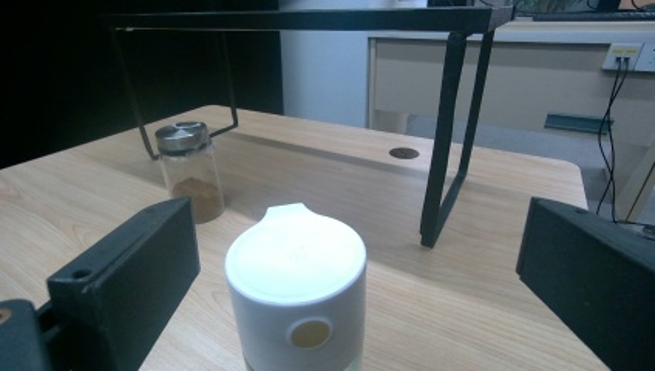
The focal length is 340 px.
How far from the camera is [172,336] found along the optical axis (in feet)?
1.001

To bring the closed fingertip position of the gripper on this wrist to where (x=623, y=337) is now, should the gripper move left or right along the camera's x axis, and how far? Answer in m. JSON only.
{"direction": "right", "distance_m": 0.049}

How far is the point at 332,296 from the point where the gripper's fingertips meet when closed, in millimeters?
48

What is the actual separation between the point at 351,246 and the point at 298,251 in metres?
0.026

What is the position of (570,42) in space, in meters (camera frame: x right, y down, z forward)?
(0.972, -0.570, 1.329)

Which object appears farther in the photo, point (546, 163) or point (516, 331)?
point (546, 163)

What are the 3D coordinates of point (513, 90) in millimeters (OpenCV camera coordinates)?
(850, -432, 1521)

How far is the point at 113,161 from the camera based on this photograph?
0.685 meters

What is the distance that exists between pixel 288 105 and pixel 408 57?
2.804ft

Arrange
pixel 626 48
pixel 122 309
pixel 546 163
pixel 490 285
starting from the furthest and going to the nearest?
pixel 626 48, pixel 546 163, pixel 490 285, pixel 122 309

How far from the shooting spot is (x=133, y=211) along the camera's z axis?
19.94 inches

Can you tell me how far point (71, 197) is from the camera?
549 mm

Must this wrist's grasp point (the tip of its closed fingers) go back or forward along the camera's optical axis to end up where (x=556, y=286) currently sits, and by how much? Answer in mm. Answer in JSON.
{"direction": "back", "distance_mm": 33}

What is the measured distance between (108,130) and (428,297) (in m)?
1.241

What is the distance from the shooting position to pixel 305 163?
2.156 ft

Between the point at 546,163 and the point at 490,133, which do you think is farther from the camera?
the point at 490,133

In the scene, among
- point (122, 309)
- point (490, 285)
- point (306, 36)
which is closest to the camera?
point (122, 309)

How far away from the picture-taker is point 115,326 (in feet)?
0.199

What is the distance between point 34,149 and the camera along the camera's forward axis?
3.293 feet

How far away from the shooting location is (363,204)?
20.20 inches

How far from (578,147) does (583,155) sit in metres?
0.045

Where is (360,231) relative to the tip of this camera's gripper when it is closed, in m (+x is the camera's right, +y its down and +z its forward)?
(0.036, 0.055, 0.339)

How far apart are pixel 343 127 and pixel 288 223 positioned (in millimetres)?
701

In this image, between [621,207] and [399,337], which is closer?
[399,337]

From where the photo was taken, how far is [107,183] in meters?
0.593

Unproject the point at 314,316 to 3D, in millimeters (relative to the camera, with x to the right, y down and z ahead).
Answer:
(-5, 54, 138)

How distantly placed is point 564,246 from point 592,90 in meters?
1.717
